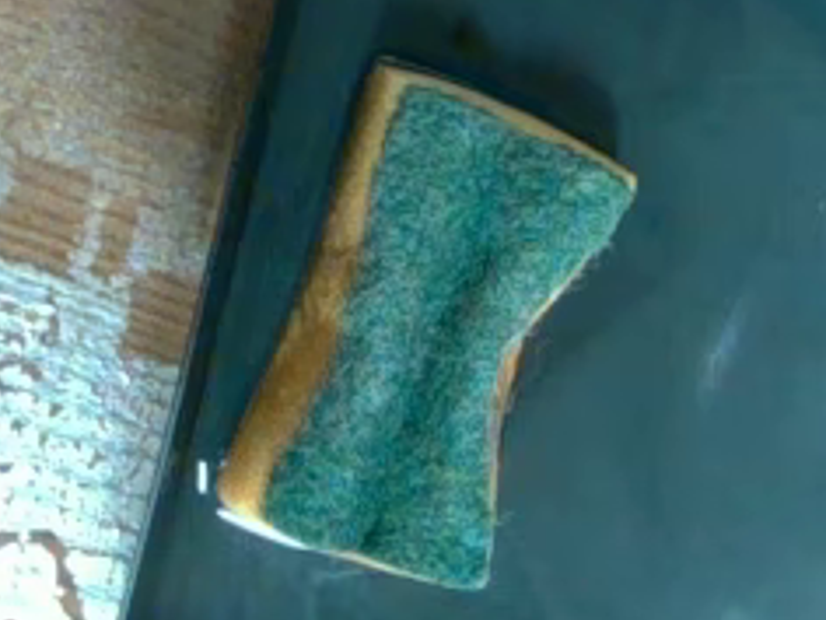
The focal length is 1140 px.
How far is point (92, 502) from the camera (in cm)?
23.1
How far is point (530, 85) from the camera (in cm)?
24.0
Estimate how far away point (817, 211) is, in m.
0.255
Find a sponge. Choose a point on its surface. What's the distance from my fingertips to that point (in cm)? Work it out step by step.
Where the fingertips would meet: pixel (384, 604), depth: about 9.5 cm
Sponge: pixel (481, 201), depth: about 21.1 cm
Forward = object depth - fingertip depth = 21.1 - 9.5 = 11.6 cm
Right of the fingertips: about 1.7 cm
Down from the fingertips: about -3.4 cm
Total distance = sqrt(forward^2 + right^2 + down^2) = sqrt(11.6^2 + 1.7^2 + (-3.4)^2) = 12.2 cm
